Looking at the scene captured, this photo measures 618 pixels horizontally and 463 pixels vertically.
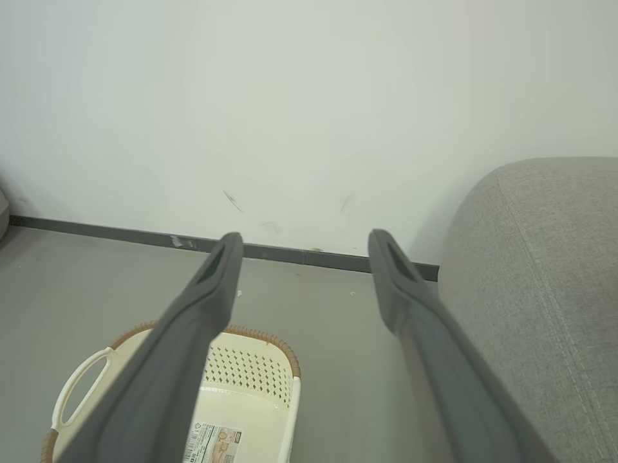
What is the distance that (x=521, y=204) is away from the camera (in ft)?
1.15

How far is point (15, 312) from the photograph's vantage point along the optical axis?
69.9 cm

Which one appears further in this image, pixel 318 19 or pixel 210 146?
pixel 210 146

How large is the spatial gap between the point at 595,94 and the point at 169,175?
0.73 m

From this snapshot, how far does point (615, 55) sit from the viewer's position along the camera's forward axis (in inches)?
14.87

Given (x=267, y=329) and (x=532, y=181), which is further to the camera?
(x=267, y=329)

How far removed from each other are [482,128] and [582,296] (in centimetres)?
30.2

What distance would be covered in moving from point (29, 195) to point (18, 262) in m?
0.20

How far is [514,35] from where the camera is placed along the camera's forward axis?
390 mm

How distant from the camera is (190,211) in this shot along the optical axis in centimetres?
74.1

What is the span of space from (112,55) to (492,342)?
0.70 m

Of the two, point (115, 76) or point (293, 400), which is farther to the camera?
point (115, 76)

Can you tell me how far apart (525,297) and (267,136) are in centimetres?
44.7

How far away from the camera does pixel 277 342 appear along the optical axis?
43.2 cm

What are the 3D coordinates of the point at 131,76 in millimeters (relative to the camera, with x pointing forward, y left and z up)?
(552, 322, 285)

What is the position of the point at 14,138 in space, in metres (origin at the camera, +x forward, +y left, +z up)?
(0.729, 0.738, 0.234)

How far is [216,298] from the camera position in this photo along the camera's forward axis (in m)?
0.08

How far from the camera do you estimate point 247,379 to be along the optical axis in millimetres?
509

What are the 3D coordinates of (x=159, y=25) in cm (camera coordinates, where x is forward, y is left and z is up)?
(48.1, 23.7, 32.9)

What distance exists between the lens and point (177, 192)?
2.337 feet

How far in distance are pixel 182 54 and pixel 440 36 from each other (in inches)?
15.35
